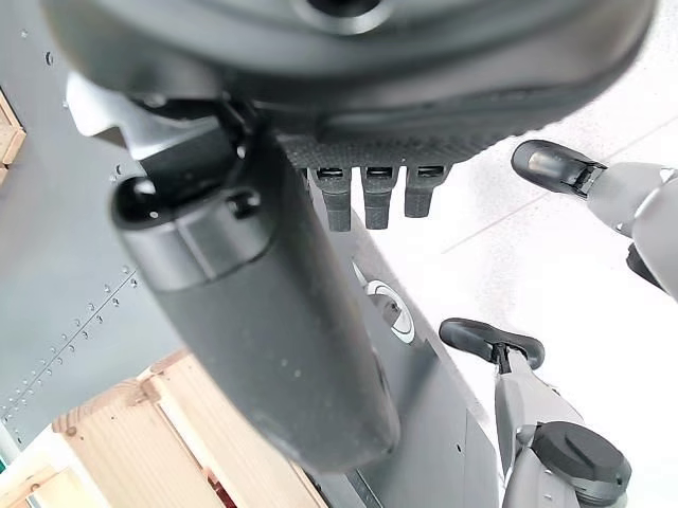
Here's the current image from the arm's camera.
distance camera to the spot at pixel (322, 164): 9.0 cm
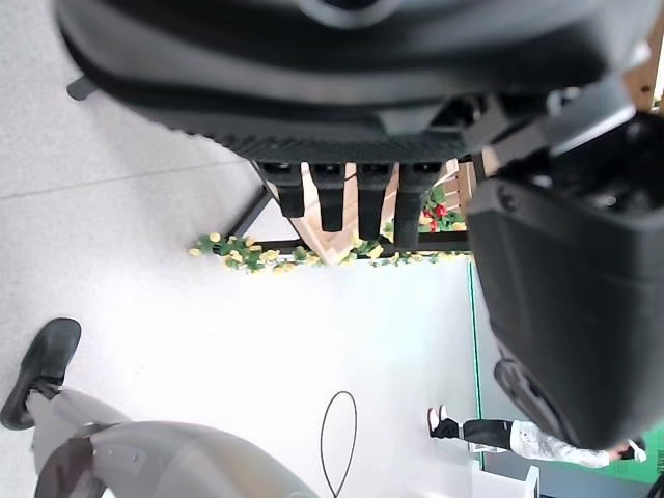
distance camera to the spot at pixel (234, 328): 91.0 cm
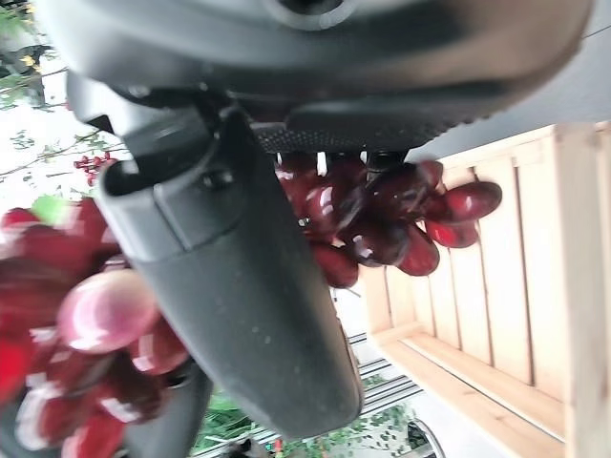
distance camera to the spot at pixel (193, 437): 16.0 cm
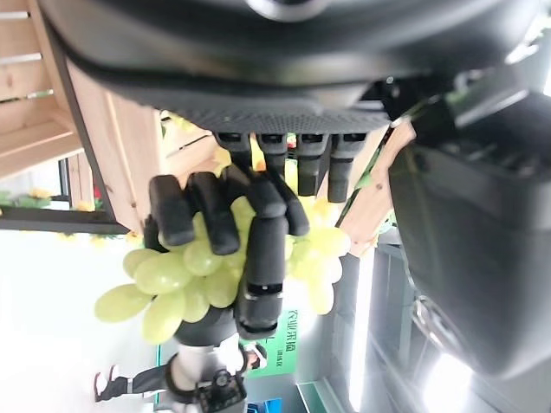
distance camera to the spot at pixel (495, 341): 6.6 cm
